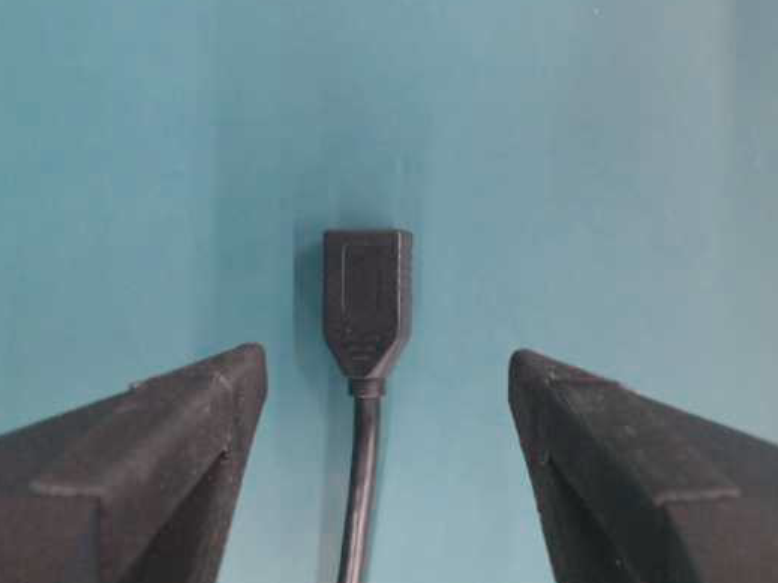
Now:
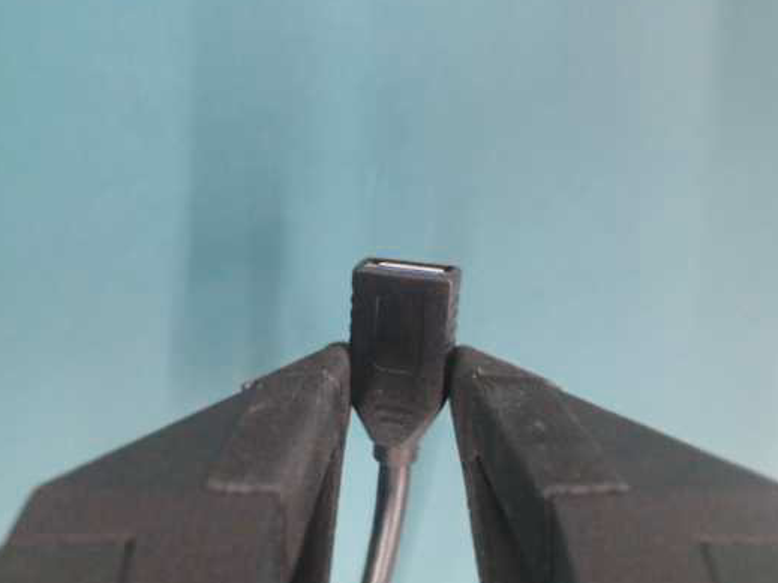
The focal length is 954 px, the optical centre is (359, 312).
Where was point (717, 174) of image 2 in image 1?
[758, 131]
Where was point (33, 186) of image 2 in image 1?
[77, 194]
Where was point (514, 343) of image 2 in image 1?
[564, 319]
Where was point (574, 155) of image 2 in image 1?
[609, 123]
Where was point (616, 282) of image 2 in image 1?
[664, 249]
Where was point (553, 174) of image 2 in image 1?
[589, 144]
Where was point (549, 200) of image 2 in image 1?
[587, 170]
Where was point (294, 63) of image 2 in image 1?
[322, 55]
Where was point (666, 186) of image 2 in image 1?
[706, 147]
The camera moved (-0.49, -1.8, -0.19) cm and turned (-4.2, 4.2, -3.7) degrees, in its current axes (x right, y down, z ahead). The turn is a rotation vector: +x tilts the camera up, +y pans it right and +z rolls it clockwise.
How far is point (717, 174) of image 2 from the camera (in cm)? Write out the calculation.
Match in image 1: (758, 131)
Lens distortion: small
Without the rotation = (758, 131) rotated by (4.2, -4.2, 3.7) degrees = (696, 87)
Parallax in y = 87 - 174 = -87 px
Pixels from centre = 87 - 312 = -225 px
Depth = (focal length × move down - pixels from centre × move ahead) / parallax = (954 × (-1.8) - (-225) × (-0.19)) / (-87) = (-1717.2 - 42.75) / (-87) = -1759.95 / (-87) = 20.2 cm
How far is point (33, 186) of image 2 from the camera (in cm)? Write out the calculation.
Match in image 1: (77, 194)
Lens distortion: small
Without the rotation = (77, 194) rotated by (4.2, -4.2, 3.7) degrees = (6, 97)
Parallax in y = 97 - 186 = -89 px
Pixels from centre = 97 - 312 = -215 px
Depth = (focal length × move down - pixels from centre × move ahead) / parallax = (954 × (-1.8) - (-215) × (-0.19)) / (-89) = (-1717.2 - 40.85) / (-89) = -1758.05 / (-89) = 19.8 cm
